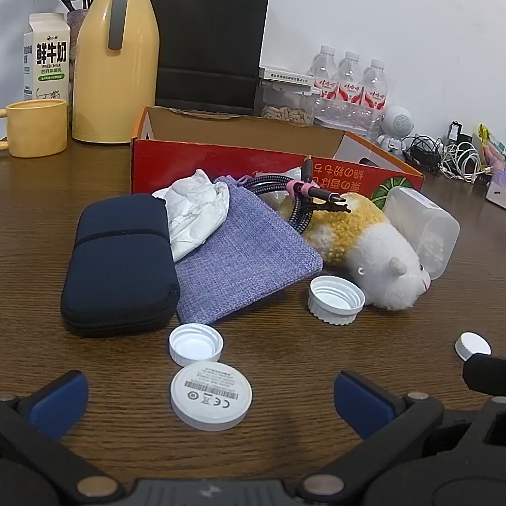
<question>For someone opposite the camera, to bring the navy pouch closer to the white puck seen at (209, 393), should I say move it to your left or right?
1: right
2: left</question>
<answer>2</answer>
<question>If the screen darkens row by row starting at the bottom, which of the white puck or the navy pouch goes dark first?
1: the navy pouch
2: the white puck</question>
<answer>2</answer>
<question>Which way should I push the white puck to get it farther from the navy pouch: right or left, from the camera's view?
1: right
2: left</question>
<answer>1</answer>
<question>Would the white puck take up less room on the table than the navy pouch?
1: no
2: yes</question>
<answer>2</answer>
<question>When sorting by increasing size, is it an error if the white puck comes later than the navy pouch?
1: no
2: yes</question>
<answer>2</answer>
